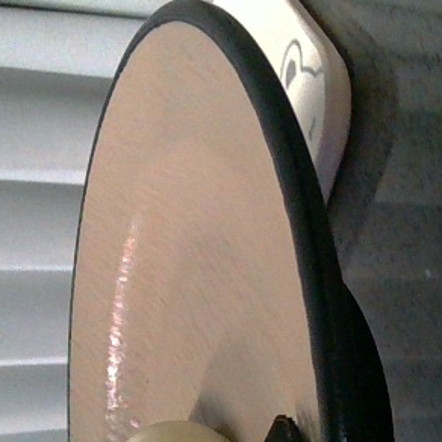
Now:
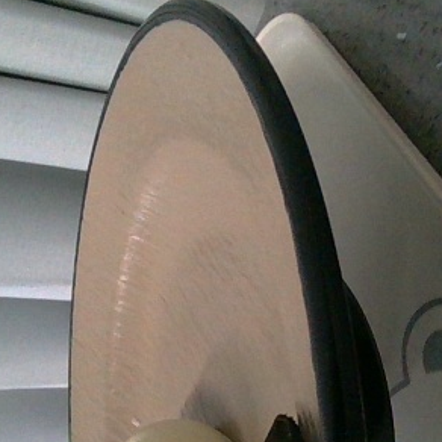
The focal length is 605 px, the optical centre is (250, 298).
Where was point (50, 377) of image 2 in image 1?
hidden
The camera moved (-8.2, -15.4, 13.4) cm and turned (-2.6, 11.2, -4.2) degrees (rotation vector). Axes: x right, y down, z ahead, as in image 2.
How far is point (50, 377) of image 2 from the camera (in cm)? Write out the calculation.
In image 1: hidden, so can't triangulate
Depth by eye ≈ 49.3 cm
